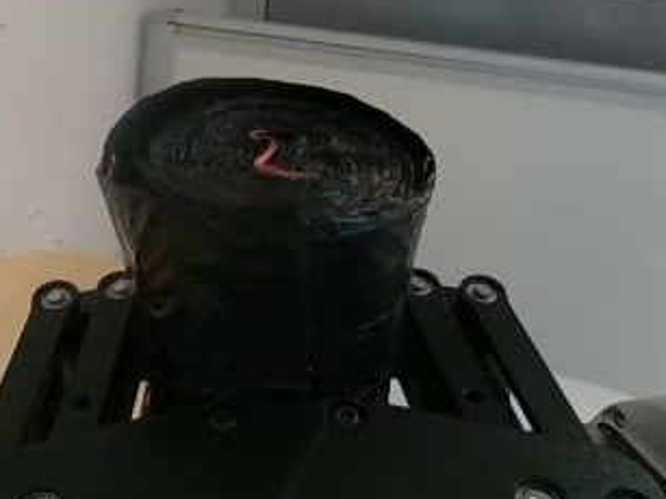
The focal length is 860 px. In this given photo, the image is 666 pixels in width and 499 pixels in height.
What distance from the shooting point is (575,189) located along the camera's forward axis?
2.605ft

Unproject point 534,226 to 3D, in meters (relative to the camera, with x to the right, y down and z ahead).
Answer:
(0.183, -0.023, 0.811)

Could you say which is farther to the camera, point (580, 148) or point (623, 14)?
point (623, 14)

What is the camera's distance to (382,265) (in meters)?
0.143

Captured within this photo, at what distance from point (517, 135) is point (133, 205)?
685 millimetres

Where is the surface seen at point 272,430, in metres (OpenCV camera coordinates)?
(-0.010, 0.028, 0.136)

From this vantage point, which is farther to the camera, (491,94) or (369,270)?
(491,94)

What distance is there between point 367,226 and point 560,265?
71.3 cm

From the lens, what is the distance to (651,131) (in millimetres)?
768

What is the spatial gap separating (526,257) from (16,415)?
0.716 meters

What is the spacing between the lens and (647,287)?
2.665 feet

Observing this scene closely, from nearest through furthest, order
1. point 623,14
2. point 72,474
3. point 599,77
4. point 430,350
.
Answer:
1. point 72,474
2. point 430,350
3. point 599,77
4. point 623,14

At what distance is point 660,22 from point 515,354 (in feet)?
3.098

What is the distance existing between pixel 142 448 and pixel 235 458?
1.4 centimetres

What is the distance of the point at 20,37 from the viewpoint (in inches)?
24.69

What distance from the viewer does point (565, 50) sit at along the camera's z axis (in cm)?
101.9

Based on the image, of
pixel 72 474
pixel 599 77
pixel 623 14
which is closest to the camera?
pixel 72 474

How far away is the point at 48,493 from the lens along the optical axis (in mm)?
123

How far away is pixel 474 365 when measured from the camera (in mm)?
155

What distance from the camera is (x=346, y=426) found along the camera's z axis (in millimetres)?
137

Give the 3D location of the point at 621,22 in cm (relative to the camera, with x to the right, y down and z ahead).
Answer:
(33.1, -26.3, 100.1)

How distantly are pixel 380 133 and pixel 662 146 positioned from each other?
680 mm
